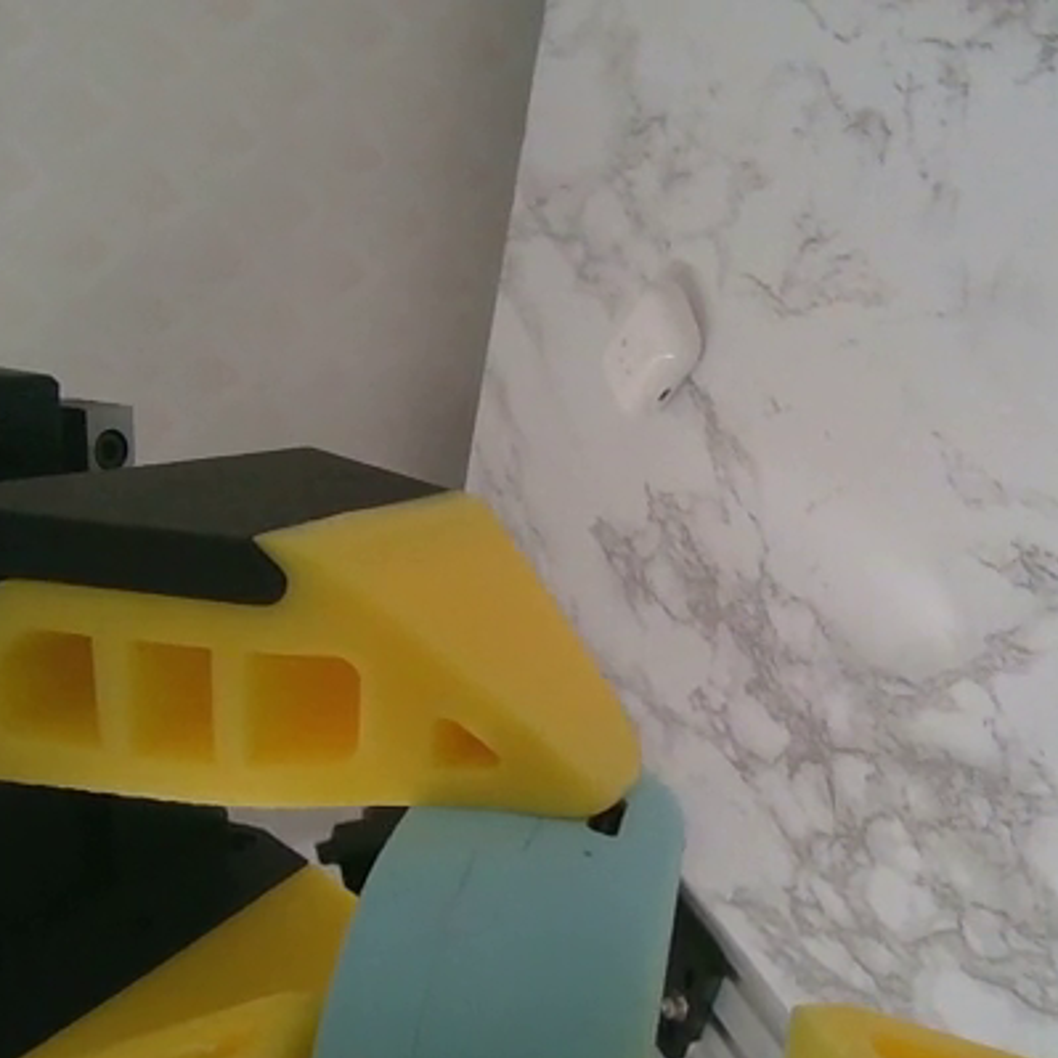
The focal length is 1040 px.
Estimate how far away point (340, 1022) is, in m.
0.08
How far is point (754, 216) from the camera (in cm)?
41.6
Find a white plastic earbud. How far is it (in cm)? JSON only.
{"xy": [650, 346], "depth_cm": 45.2}
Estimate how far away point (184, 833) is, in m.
0.15
